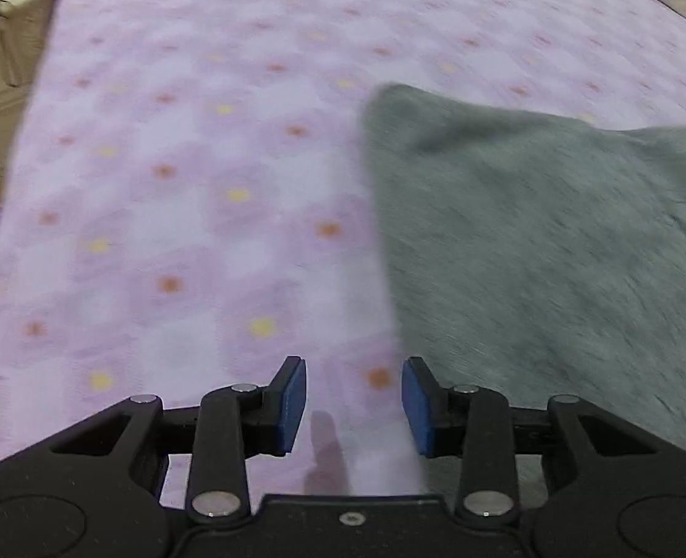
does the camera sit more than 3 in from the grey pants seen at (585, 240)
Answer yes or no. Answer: Yes
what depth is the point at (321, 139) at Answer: About 10.4 in
